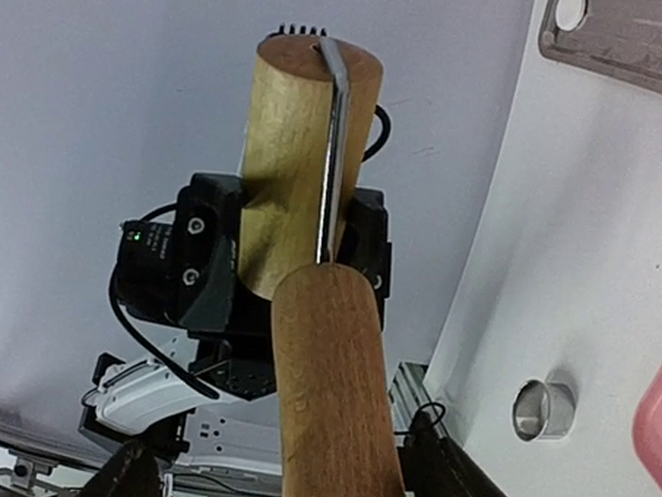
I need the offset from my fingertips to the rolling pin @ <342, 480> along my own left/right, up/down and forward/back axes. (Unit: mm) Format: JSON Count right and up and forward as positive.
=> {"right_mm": 8, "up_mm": -3, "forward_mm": -3}
